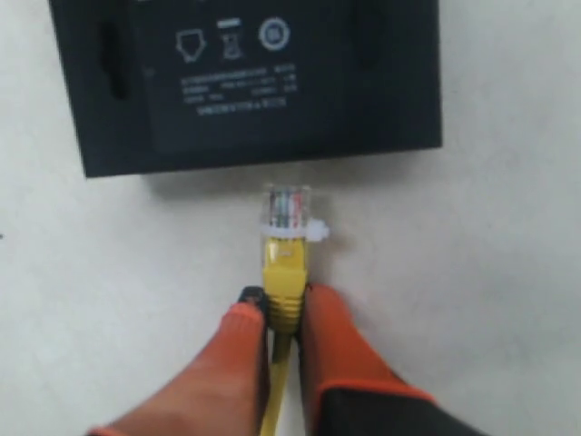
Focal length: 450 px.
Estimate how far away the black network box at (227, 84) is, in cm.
9.8
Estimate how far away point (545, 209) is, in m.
0.113
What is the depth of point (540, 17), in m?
0.104
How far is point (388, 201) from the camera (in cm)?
12.0
